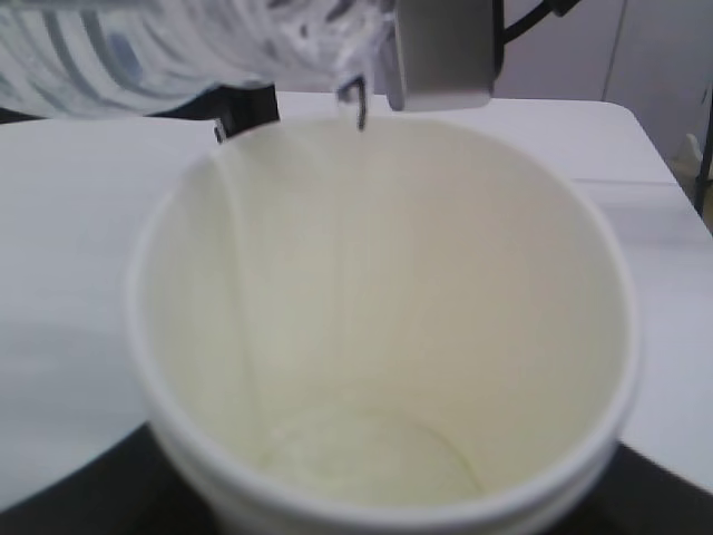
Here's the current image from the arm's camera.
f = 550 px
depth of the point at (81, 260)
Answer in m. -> I'd estimate 0.325 m.
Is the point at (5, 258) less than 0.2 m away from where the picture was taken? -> Nope
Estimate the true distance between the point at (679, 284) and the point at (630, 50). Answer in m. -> Looks like 1.298 m.
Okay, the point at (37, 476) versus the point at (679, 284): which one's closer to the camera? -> The point at (37, 476), by the look of it.
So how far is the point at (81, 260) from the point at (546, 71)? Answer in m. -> Around 1.357 m, point to point.
